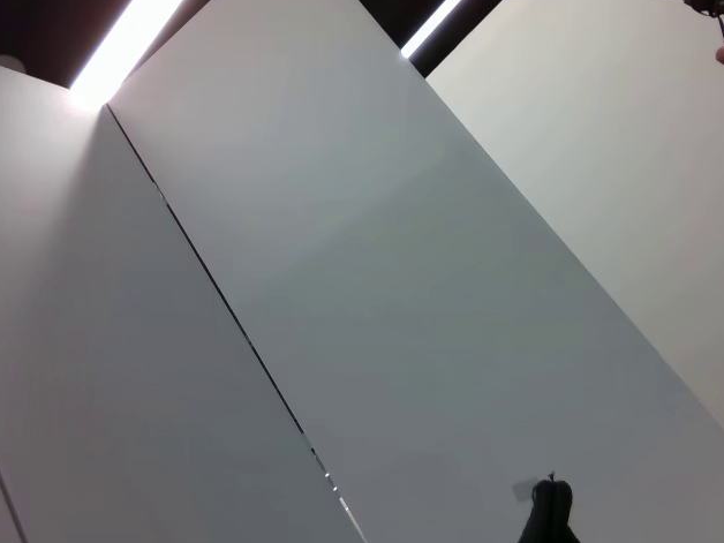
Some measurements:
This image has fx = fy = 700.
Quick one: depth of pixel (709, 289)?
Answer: The camera is 7.2 feet from pixel (709, 289).
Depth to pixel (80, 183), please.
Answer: The depth is 3.0 feet.
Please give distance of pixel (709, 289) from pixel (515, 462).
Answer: Looks like 5.6 feet.
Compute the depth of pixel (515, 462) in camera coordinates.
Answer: 2.5 feet from the camera.
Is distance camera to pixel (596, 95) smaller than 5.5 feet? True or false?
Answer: False
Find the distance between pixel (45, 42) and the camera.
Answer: Looks like 9.9 feet.
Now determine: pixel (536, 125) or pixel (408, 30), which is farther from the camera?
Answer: It's pixel (408, 30).
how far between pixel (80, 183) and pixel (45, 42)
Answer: Best guess: 8.1 feet.
